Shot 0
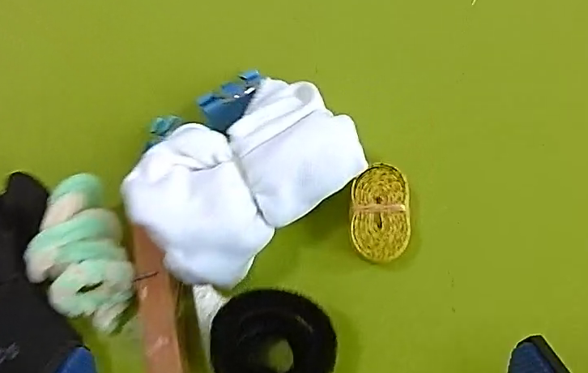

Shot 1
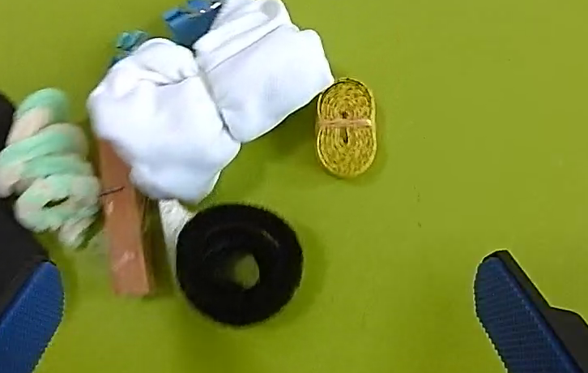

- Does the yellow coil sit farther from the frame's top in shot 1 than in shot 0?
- No.
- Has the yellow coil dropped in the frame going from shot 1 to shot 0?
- Yes.
